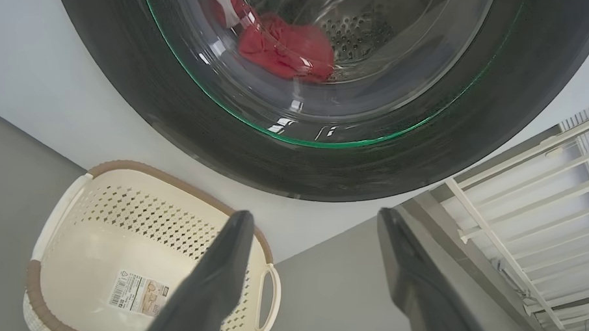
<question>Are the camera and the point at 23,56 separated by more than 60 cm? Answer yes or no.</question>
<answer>no</answer>
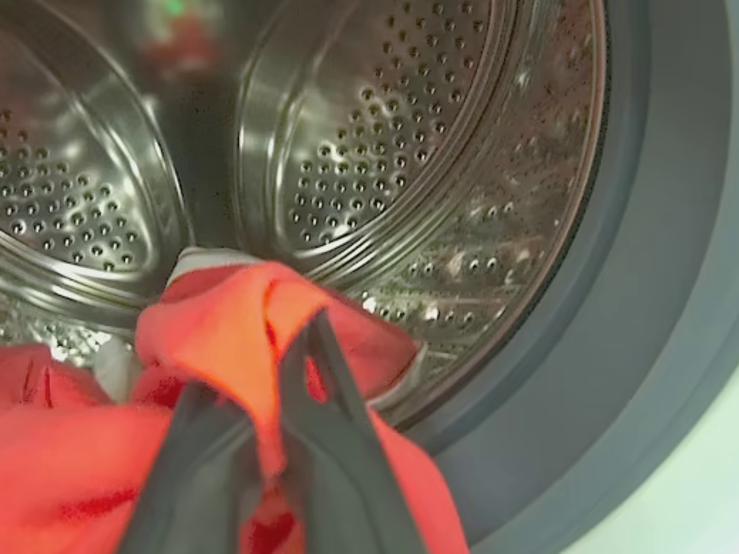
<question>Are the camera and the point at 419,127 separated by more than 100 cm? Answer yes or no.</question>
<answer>no</answer>
